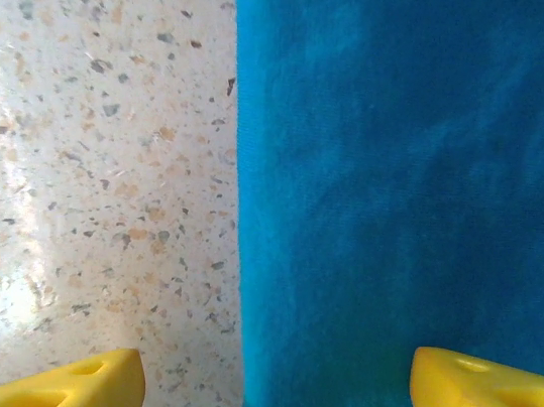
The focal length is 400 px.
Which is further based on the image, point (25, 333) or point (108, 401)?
point (25, 333)

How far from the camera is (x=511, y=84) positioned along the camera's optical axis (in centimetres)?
8.5

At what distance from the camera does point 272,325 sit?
8.8 cm

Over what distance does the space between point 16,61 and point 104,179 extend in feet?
0.104

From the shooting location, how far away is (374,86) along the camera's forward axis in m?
0.081

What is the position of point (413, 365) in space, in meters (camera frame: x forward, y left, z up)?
(0.090, -0.033, -0.038)

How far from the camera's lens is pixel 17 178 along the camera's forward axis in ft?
0.309

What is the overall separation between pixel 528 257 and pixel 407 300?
0.031 meters

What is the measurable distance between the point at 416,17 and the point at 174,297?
0.086m

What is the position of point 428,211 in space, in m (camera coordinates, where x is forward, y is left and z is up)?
(0.088, -0.035, -0.002)

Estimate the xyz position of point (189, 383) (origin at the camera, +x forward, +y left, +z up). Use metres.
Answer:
(0.109, 0.023, -0.051)

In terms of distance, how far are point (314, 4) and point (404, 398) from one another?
0.090 meters

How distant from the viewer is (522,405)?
0.230ft

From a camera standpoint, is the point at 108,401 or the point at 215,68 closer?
the point at 108,401

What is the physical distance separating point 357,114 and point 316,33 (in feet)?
0.057

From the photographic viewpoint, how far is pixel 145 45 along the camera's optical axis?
0.091m

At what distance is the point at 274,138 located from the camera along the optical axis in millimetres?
81

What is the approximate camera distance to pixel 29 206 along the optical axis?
0.096 m

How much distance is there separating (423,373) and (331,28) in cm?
7.4

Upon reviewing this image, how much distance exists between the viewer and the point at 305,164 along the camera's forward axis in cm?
8.2
